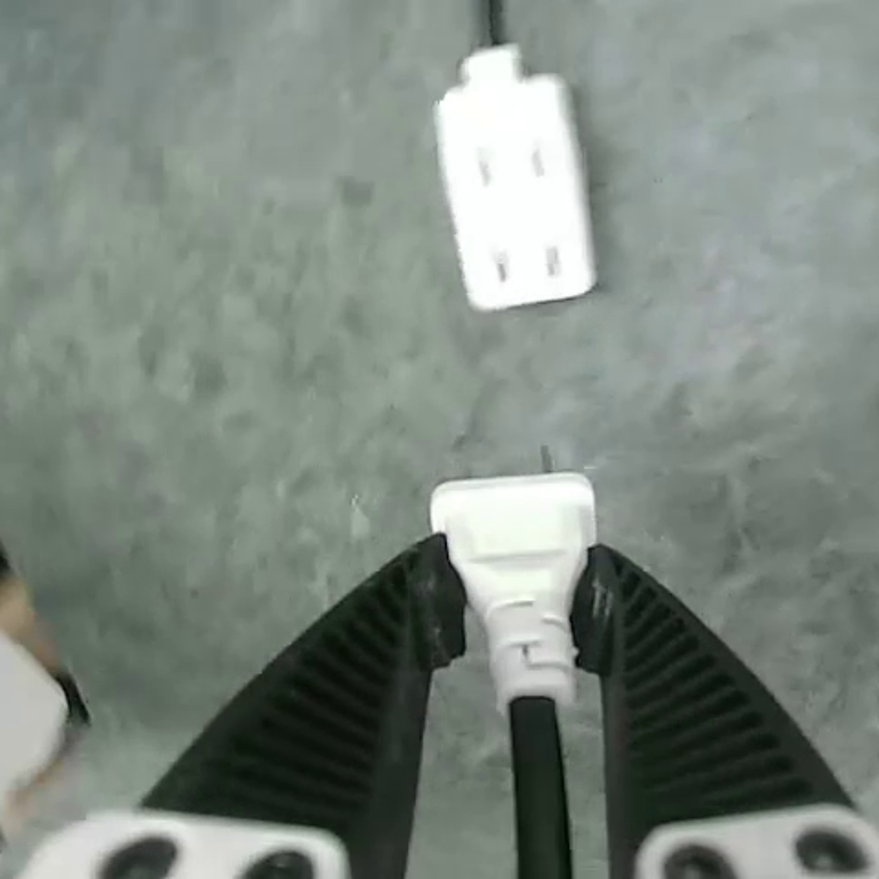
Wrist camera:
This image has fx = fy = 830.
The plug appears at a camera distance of 13.1 cm.
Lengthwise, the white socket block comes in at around 6.1 cm.
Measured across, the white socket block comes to 3.5 cm.
